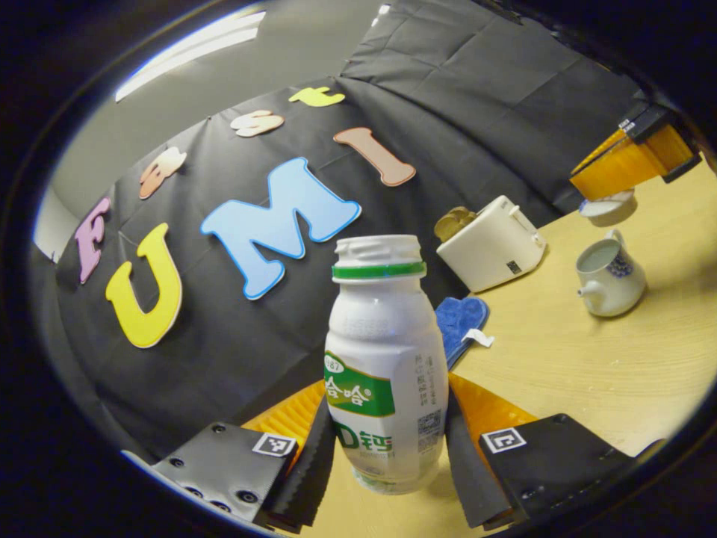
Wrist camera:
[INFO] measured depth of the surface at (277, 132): 71.7 centimetres
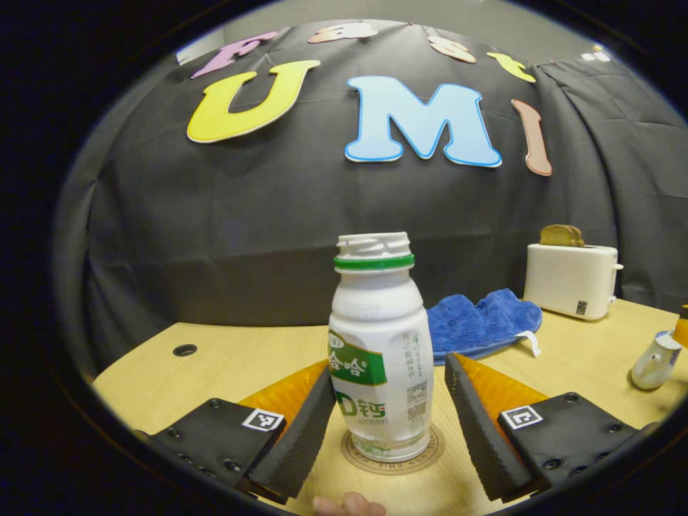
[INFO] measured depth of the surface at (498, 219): 45.5 centimetres
